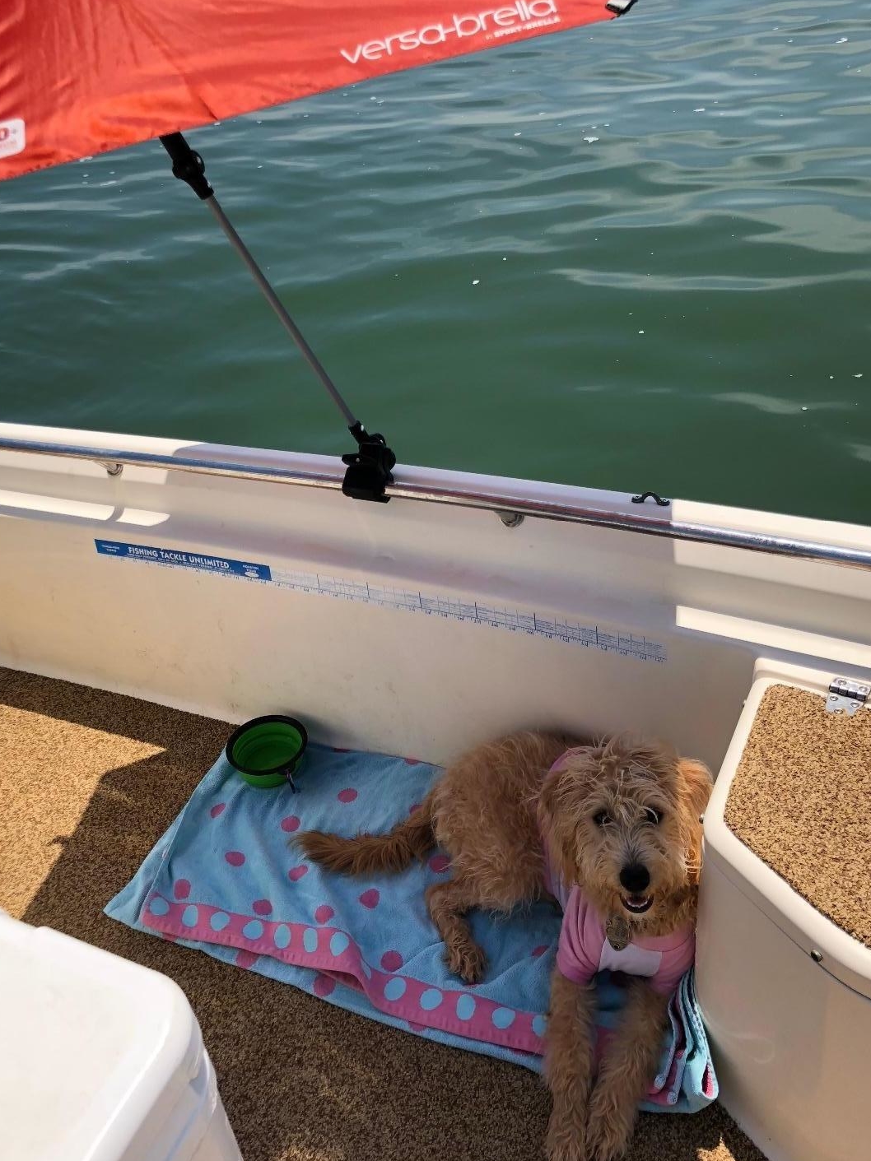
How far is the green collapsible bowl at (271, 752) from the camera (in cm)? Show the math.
Opposite edges: (225, 750), (305, 750)
Physical span: about 19.0 cm
Apparent span = 305 - 225 = 80 px
Focal length: about 1040 px
Distance = focal length * physical span / apparent span = 1040 * 19.0 / 80 = 247.0 cm
